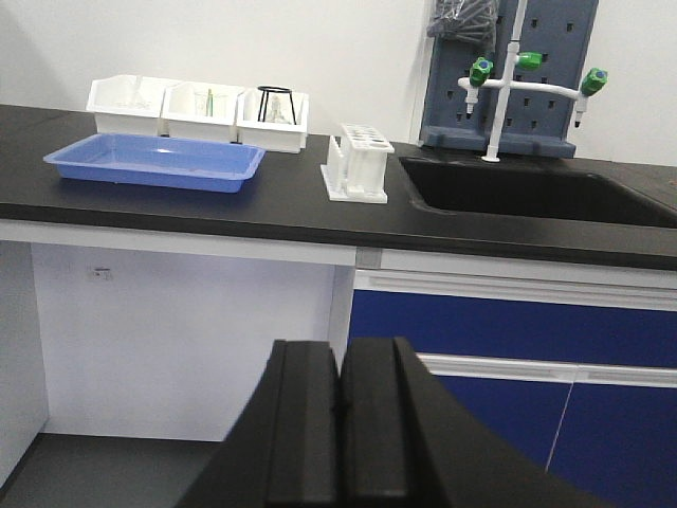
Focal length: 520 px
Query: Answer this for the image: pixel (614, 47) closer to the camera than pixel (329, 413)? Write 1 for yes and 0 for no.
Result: 0
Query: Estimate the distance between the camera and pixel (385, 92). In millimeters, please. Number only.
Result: 1410
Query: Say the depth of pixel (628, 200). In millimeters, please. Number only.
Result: 1142
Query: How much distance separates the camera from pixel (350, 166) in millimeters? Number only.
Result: 886
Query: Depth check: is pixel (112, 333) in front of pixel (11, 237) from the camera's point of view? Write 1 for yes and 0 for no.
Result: 0
